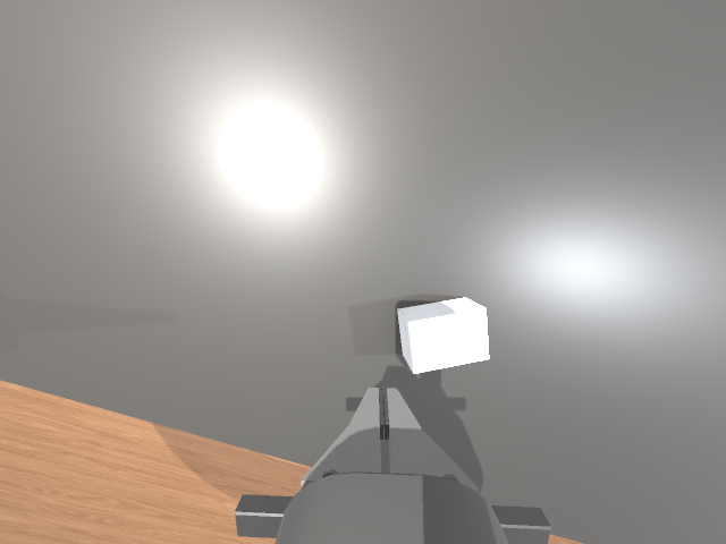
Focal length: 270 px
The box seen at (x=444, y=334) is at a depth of 21.9 centimeters.
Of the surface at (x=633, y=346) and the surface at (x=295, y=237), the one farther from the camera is the surface at (x=633, y=346).
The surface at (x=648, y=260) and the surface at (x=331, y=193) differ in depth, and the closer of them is the surface at (x=331, y=193).
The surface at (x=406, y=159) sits 22.8 centimeters from the camera.
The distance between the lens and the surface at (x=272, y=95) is 20.8 centimeters.
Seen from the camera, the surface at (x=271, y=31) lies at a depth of 20.1 centimeters.
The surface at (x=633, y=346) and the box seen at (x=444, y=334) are 23.7 centimeters apart.
